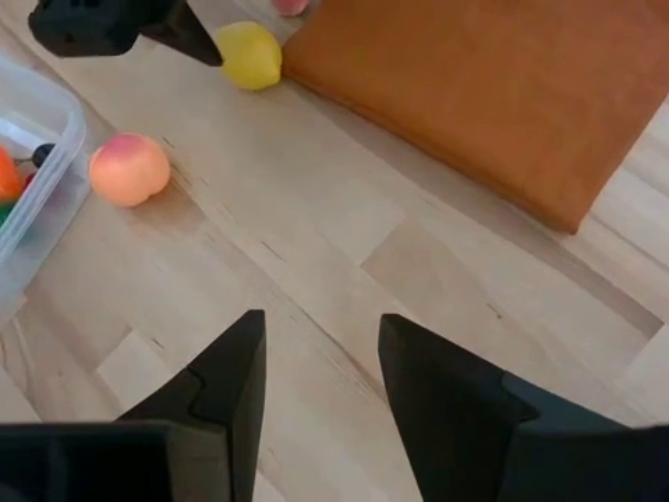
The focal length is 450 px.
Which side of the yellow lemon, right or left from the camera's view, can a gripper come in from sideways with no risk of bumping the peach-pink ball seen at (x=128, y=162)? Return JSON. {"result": "right"}
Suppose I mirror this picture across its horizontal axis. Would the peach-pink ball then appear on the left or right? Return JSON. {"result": "left"}
